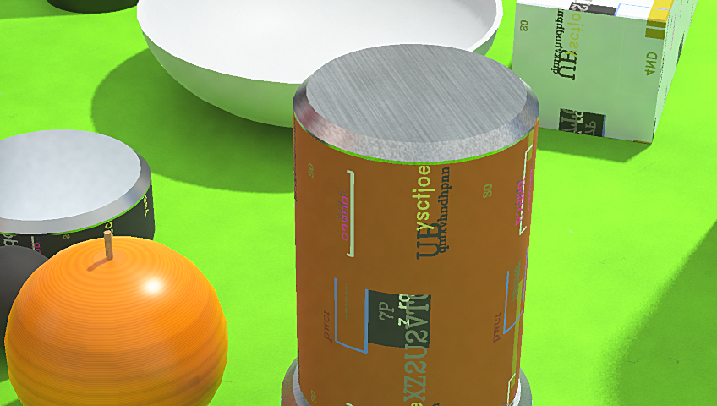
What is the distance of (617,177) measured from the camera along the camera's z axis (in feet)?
2.282

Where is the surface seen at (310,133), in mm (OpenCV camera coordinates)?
(-14, -20, 432)

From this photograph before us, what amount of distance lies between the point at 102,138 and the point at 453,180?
0.883ft

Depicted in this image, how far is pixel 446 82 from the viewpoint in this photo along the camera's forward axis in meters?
0.451

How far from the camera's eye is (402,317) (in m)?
0.444

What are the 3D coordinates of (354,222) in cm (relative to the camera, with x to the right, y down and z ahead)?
(-0.1, 0.6, 43.3)

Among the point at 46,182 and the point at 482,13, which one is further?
the point at 482,13

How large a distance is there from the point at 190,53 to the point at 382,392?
35.2 cm

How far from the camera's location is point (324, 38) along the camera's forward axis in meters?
0.813

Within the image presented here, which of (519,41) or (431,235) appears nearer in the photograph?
(431,235)

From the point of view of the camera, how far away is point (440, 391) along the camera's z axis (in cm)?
45.9

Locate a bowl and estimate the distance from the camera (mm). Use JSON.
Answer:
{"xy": [294, 41], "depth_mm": 810}

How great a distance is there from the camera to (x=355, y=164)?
42.3 centimetres

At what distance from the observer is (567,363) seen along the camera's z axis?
57.2 cm

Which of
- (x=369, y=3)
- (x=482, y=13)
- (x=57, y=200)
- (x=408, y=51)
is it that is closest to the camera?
(x=408, y=51)

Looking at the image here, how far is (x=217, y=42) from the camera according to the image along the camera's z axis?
79.2 centimetres

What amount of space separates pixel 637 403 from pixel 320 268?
0.161 m

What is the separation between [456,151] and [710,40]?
449mm
